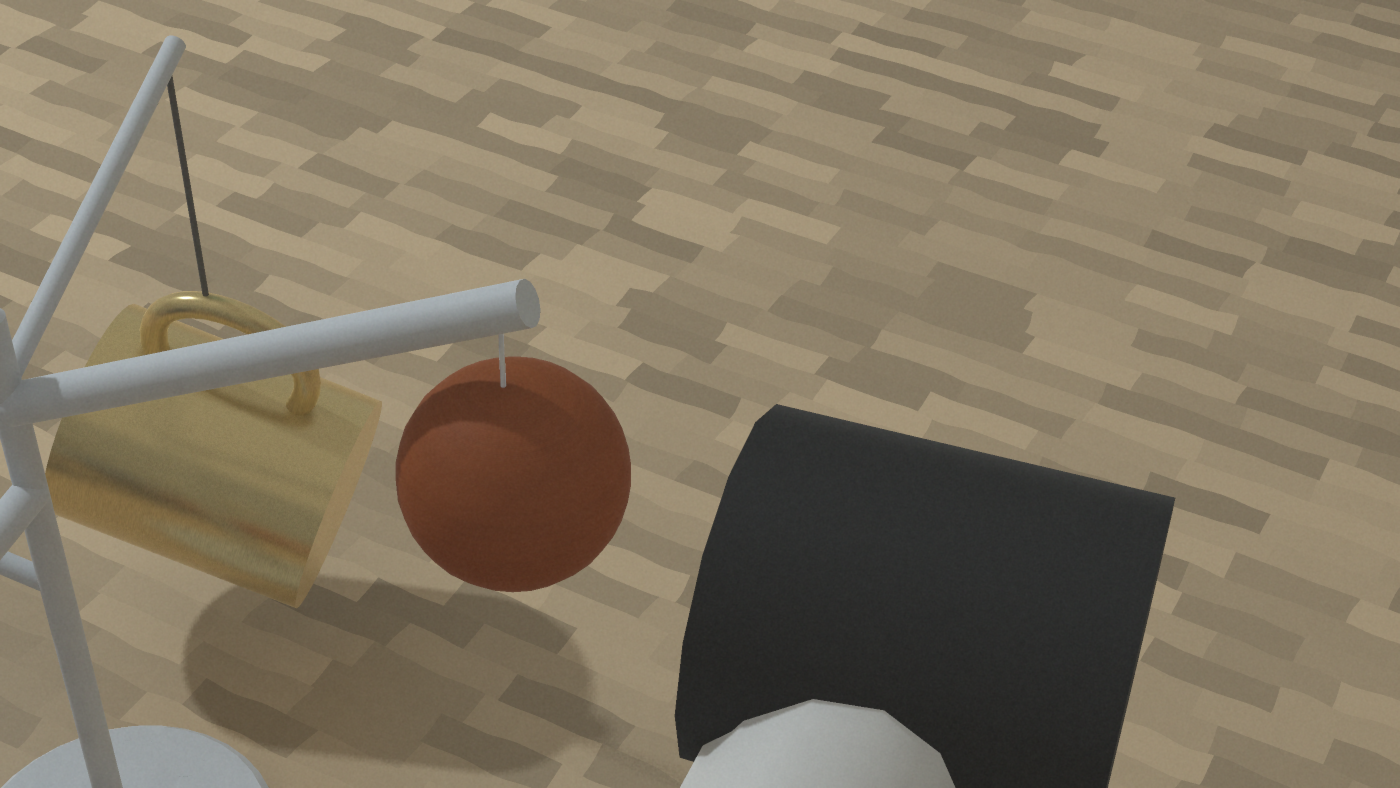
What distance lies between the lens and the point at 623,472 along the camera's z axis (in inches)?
22.91

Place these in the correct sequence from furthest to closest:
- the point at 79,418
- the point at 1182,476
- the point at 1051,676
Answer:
1. the point at 1182,476
2. the point at 79,418
3. the point at 1051,676

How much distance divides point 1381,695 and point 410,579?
1.311 ft

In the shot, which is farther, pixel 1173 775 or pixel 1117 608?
pixel 1173 775

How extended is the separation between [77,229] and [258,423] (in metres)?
0.140

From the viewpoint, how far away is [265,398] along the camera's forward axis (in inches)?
30.42

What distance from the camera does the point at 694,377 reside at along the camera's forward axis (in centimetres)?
98.1

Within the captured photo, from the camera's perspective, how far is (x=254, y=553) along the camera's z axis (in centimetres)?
76.9

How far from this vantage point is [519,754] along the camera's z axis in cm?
80.6

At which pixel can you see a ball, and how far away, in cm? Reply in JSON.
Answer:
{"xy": [513, 474], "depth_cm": 55.9}

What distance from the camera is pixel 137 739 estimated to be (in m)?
0.790

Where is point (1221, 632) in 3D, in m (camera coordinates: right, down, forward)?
(0.216, 0.099, 0.863)

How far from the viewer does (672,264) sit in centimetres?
104.8

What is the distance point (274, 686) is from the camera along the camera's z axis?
32.66 inches

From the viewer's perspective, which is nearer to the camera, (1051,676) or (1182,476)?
(1051,676)

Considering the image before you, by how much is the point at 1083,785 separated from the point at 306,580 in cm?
51.5

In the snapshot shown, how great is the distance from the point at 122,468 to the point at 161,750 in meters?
0.110

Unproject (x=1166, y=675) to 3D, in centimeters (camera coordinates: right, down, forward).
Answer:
(18.9, 11.4, 84.4)
